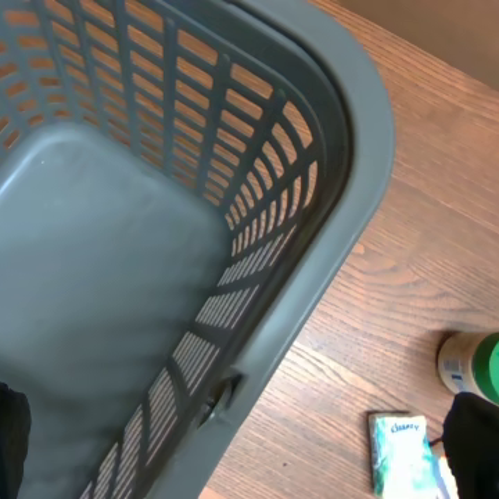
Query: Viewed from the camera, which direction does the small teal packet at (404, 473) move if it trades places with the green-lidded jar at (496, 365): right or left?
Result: right
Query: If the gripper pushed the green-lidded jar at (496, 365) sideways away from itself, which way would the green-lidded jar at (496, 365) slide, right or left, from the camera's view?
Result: right
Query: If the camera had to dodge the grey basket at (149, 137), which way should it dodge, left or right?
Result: right
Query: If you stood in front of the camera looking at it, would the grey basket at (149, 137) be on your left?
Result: no
